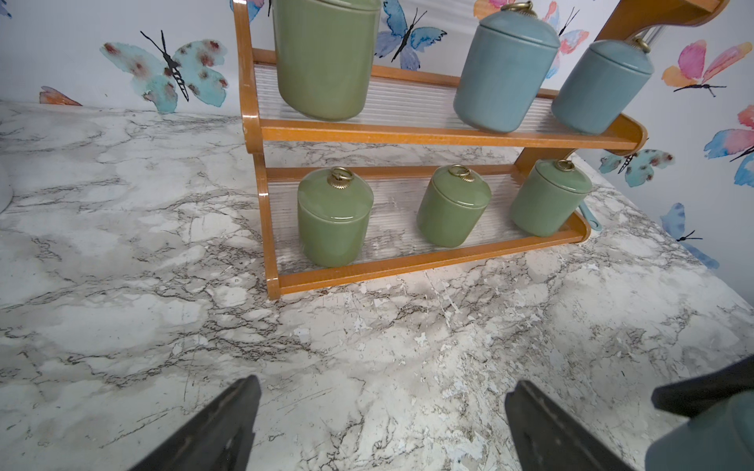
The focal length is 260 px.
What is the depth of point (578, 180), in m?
0.358
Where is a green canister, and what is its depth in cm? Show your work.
Pixel: (456, 195)
Endpoints: (425, 192), (477, 220)
Apparent size = sqrt((477 - 425)^2 + (220 - 192)^2) = 59 px
Actual size: about 7.0 cm
Depth = focal length * actual size / apparent size = 260 * 7.0 / 59 = 30.8 cm
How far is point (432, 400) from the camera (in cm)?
25.0
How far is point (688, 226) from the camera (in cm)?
56.8
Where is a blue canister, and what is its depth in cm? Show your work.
Pixel: (613, 69)
Endpoints: (577, 63), (630, 101)
Apparent size = sqrt((630 - 577)^2 + (101 - 63)^2) = 65 px
Actual size: about 7.4 cm
Depth = focal length * actual size / apparent size = 260 * 7.4 / 65 = 29.6 cm
